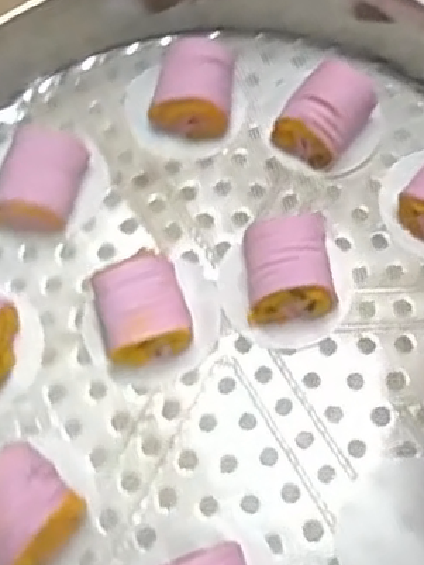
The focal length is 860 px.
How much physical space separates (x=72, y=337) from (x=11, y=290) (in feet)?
0.185

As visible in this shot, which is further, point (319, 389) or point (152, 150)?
point (152, 150)

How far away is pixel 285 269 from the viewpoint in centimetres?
58.6

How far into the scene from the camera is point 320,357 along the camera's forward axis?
61.4cm

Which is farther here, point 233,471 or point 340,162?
point 340,162

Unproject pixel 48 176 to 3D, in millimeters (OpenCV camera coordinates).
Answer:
(-117, -77, 620)

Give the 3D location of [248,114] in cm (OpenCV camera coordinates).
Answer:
(3.0, -13.6, 68.5)

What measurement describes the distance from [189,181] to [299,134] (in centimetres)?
9.4

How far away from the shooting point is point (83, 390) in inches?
24.21

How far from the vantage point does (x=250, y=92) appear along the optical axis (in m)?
0.692

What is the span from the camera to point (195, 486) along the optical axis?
0.587 meters

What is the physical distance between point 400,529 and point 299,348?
131 mm

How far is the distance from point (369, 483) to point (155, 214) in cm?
24.4

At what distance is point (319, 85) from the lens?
0.653 m

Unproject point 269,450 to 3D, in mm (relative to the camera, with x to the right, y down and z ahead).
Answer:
(39, 108, 594)

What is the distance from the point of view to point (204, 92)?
2.127 feet

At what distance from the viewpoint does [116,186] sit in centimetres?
67.9

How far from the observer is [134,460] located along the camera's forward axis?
596 mm

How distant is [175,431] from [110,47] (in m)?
0.322

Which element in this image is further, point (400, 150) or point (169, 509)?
point (400, 150)

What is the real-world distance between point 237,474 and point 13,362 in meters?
0.171
